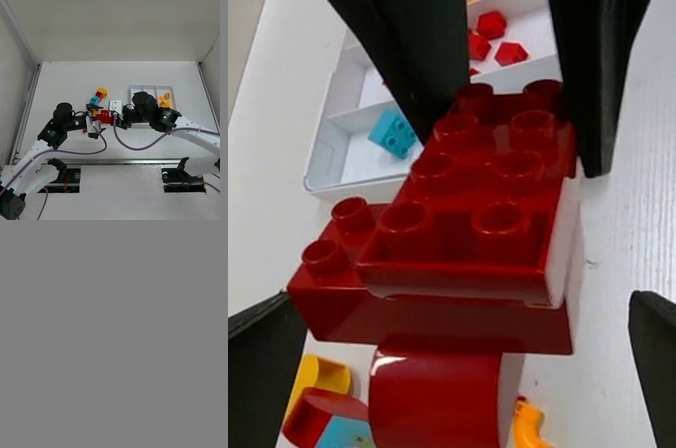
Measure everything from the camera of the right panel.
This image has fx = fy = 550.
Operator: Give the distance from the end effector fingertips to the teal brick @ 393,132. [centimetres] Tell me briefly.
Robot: It's 34.8 cm.
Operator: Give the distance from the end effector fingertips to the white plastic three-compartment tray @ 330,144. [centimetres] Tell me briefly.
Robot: It's 41.8 cm.
